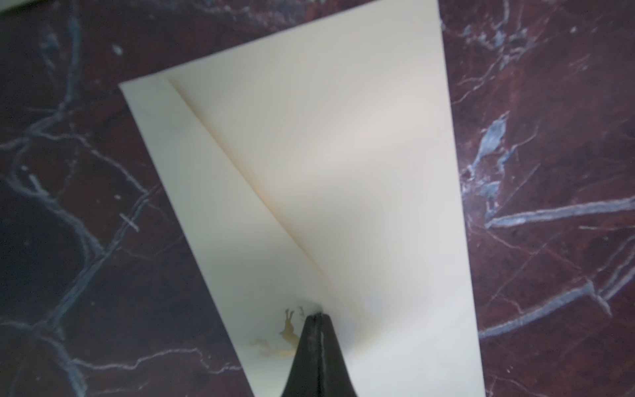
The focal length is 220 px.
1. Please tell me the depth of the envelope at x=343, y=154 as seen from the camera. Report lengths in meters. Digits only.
0.084
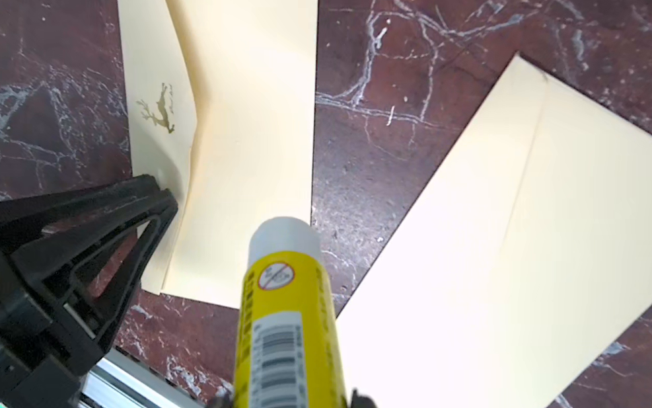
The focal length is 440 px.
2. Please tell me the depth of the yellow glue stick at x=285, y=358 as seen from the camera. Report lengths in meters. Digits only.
0.093
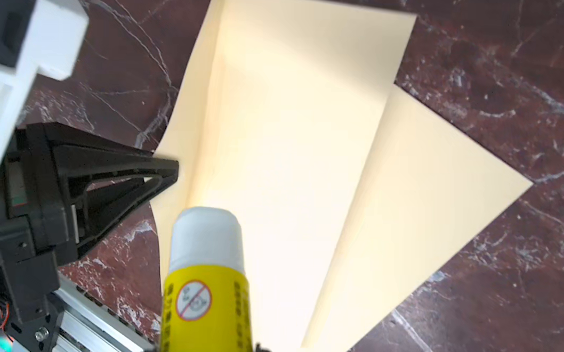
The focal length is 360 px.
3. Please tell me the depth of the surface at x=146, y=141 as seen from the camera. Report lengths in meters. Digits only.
0.270
